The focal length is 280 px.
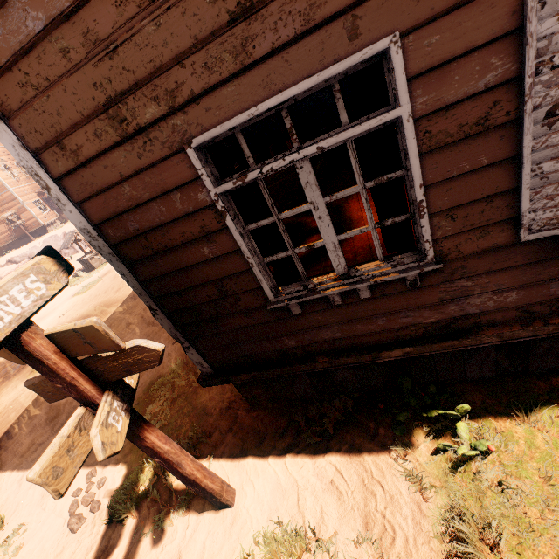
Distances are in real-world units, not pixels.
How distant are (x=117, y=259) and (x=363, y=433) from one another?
3.16m

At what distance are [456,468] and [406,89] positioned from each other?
308 cm

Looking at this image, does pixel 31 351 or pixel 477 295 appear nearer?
pixel 31 351

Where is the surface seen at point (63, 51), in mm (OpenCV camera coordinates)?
(-1347, -1417, 1741)

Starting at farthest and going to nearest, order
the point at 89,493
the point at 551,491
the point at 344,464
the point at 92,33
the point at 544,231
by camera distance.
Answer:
1. the point at 89,493
2. the point at 344,464
3. the point at 551,491
4. the point at 544,231
5. the point at 92,33

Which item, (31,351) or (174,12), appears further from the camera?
(31,351)

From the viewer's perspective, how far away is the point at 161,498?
3506 mm

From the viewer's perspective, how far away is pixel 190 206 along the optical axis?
2.22 metres

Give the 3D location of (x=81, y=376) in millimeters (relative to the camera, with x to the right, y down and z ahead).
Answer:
(-1425, 695, 2014)

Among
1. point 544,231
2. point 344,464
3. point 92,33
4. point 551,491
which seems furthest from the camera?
point 344,464

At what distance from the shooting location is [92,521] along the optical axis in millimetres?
3705

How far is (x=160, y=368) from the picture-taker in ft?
19.2

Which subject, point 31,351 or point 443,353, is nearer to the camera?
point 31,351

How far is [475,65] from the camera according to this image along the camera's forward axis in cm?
151

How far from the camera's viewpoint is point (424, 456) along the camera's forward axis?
2734 millimetres

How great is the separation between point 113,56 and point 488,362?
4065 millimetres

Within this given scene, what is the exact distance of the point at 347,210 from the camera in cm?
586

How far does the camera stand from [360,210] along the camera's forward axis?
18.5 feet

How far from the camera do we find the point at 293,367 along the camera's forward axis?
3066mm

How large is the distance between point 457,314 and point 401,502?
1786mm

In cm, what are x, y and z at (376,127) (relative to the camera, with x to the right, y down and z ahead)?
(62, -96, 177)

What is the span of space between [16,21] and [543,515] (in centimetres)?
487

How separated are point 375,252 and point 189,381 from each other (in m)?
3.96
